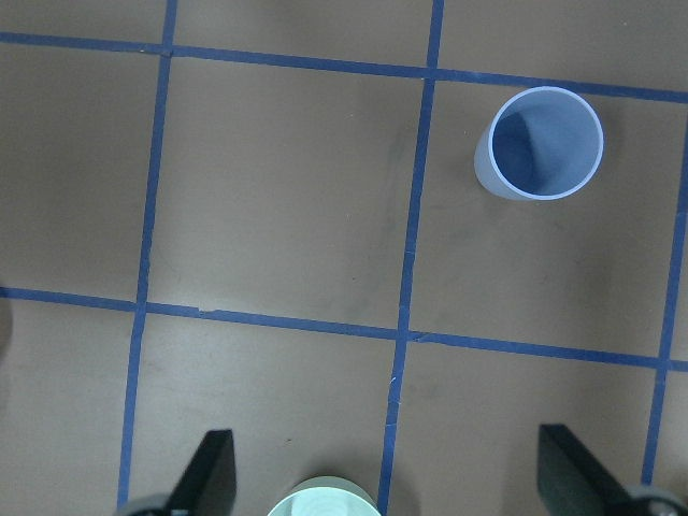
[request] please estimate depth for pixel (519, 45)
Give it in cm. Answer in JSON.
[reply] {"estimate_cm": 44.3}
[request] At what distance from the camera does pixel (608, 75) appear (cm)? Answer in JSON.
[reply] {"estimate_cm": 44.1}
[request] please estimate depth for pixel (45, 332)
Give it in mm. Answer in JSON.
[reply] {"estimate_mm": 470}
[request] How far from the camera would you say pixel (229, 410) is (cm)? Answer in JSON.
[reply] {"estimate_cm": 46.6}
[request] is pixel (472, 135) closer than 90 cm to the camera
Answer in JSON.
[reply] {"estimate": true}
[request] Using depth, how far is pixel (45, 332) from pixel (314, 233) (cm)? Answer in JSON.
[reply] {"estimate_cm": 27.3}
